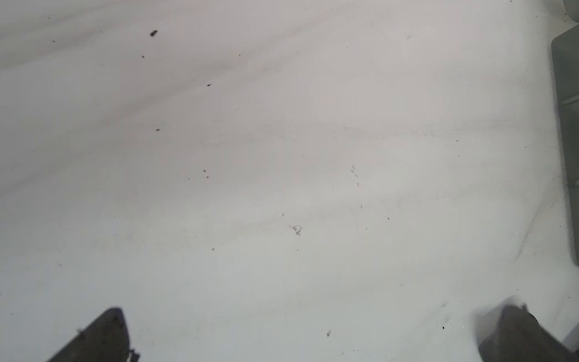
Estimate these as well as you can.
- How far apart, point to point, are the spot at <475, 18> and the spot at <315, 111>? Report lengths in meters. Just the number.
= 0.175
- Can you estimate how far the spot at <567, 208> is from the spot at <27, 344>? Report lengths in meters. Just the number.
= 0.346
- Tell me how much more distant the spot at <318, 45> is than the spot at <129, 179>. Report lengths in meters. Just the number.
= 0.046
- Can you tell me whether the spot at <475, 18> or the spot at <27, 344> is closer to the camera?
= spot at <27, 344>
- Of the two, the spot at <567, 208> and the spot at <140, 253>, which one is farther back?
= spot at <567, 208>
